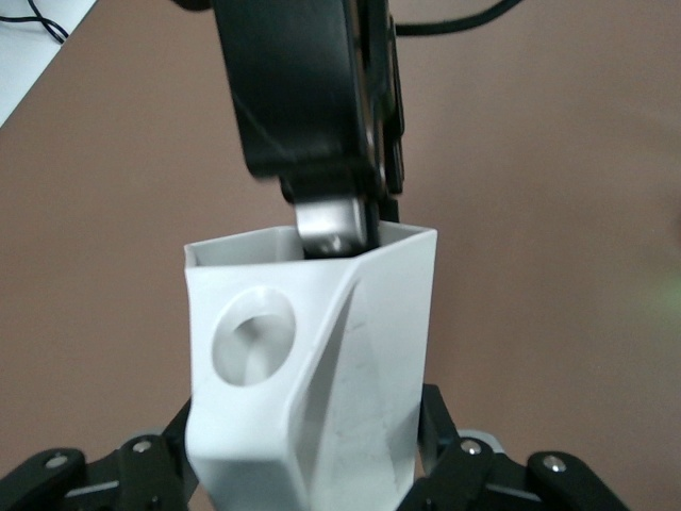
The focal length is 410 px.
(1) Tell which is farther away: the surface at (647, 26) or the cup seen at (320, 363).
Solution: the surface at (647, 26)
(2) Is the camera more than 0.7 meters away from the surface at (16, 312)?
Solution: no
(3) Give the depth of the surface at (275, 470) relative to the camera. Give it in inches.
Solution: 4.0 inches
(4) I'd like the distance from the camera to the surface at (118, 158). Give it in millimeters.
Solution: 547 millimeters
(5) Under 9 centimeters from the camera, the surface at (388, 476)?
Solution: no
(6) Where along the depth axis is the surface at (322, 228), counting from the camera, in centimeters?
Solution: 12.7 centimeters
